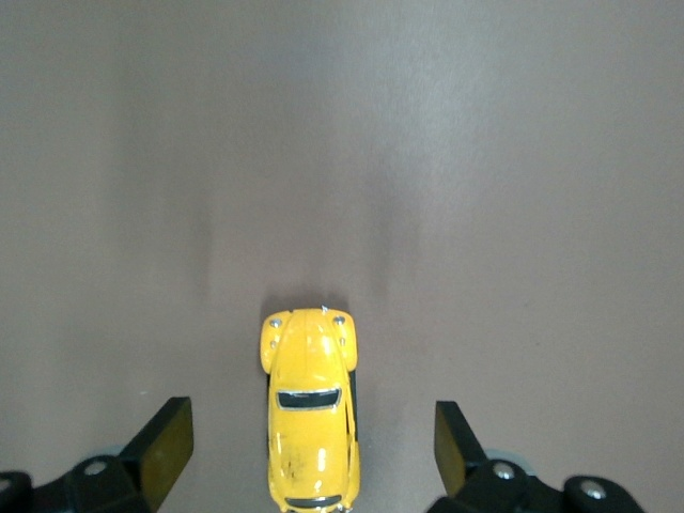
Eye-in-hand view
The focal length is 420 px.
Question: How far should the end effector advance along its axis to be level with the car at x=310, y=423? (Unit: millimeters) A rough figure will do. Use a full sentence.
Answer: The fingertips would draw level with the car at x=310, y=423 after a forward move of 19 millimetres.

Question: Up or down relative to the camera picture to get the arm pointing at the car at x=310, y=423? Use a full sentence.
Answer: In my own camera frame, to point at the car at x=310, y=423 I have to go down.

